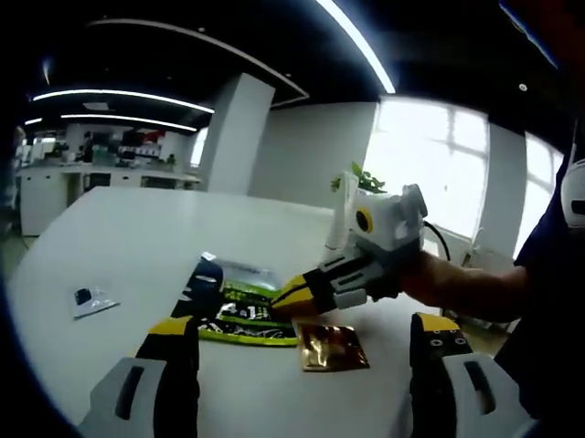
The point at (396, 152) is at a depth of 221 cm.
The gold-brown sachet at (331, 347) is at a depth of 15 cm.
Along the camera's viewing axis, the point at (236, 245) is 35 cm out.
